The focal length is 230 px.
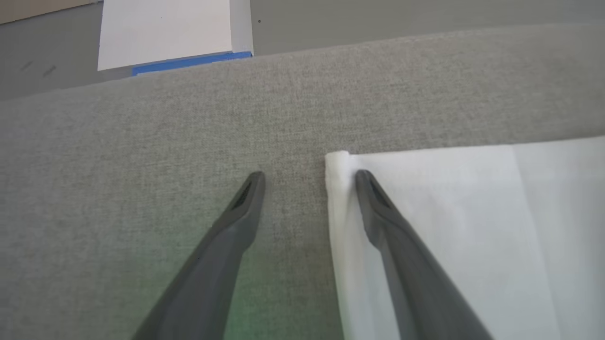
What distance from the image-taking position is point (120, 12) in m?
0.344

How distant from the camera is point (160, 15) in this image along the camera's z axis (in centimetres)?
34.2

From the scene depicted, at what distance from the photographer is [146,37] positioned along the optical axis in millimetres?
342

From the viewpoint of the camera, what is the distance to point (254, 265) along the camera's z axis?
9.1 cm

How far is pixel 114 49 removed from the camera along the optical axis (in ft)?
1.127

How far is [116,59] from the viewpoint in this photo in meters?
0.345

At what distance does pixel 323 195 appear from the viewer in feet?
0.320

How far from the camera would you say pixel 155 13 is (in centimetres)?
34.2

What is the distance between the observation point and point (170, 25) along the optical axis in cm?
34.3
